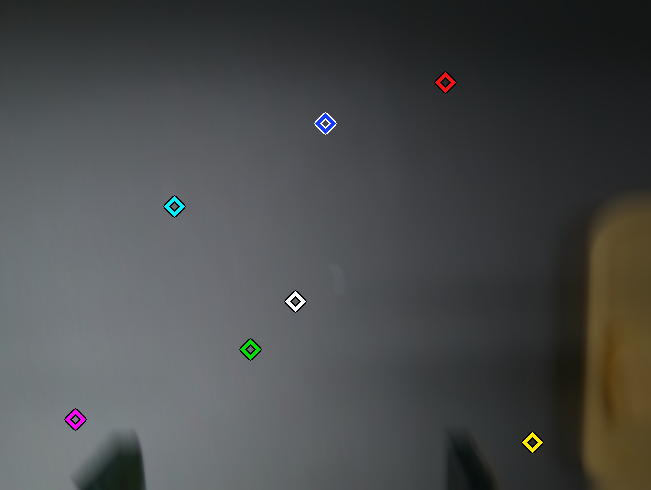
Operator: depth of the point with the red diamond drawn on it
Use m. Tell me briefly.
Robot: 0.464 m.
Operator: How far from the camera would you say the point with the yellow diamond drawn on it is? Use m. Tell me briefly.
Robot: I'd say 0.492 m.
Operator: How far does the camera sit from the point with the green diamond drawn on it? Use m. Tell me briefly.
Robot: I'd say 0.511 m.
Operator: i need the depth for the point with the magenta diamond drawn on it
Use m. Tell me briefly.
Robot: Its depth is about 0.542 m.
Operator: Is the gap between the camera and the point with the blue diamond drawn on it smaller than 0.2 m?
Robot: no
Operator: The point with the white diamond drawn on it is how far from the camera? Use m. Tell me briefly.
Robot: 0.501 m or so.
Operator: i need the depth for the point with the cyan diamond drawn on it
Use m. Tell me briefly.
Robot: Somewhere near 0.503 m.
